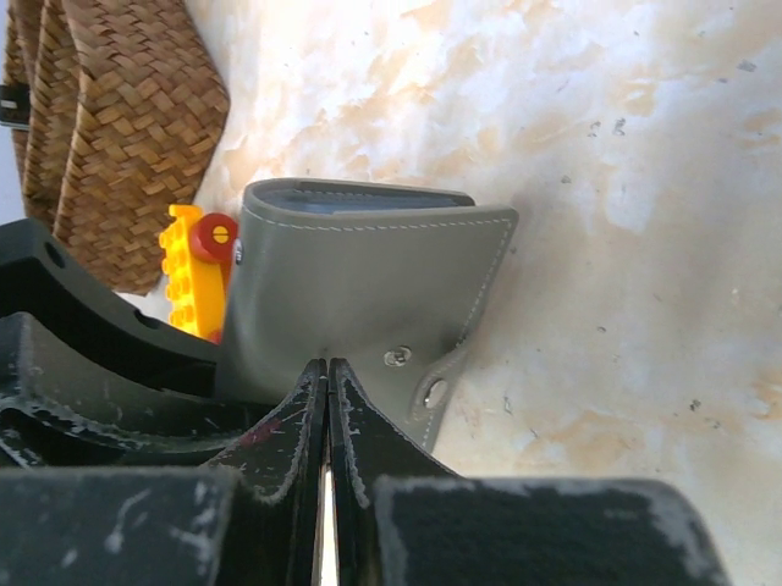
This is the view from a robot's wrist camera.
<question>if the hand moves 40 cm straight ahead, does it still fall short of the brown woven tray at column 108, row 57
1) Yes
2) No</question>
<answer>2</answer>
<question>The grey card holder at column 370, row 259 within 2 cm of the fingers' ends?
1) No
2) Yes</question>
<answer>1</answer>
<question>which way to nudge the arm for the brown woven tray at column 108, row 57, left or right
1) right
2) left</question>
<answer>2</answer>
